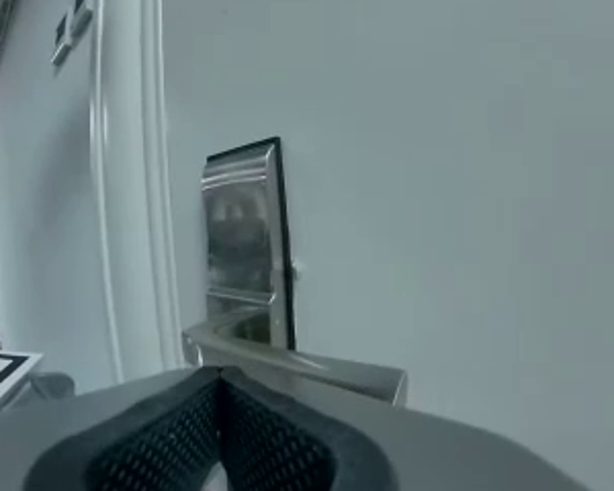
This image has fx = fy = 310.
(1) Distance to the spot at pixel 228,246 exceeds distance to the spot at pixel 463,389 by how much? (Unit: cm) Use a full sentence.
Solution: The spot at pixel 228,246 sits deeper in the scene than the spot at pixel 463,389, by 5.9cm.
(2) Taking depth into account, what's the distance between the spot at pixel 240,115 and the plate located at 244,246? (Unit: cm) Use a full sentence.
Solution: The real-world distance between the spot at pixel 240,115 and the plate located at 244,246 is approximately 9.5cm.
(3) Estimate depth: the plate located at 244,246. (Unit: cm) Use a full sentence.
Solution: The distance from the camera to the plate located at 244,246 is 20.7cm.
